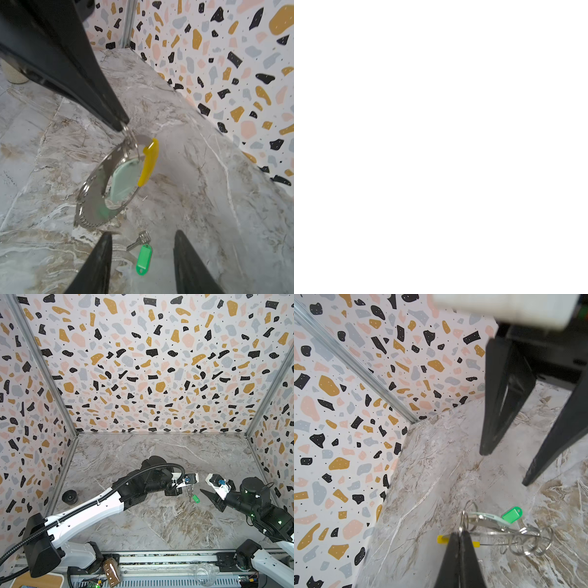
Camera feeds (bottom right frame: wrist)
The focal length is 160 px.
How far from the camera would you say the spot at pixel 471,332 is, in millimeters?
about 521 mm
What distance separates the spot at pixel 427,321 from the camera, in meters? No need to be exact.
about 0.53 m
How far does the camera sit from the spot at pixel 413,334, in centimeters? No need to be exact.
about 57 cm
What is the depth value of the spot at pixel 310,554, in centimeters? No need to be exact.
about 48 cm
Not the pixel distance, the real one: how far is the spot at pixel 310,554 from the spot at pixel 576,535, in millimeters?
about 653 mm
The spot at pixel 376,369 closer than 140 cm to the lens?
yes
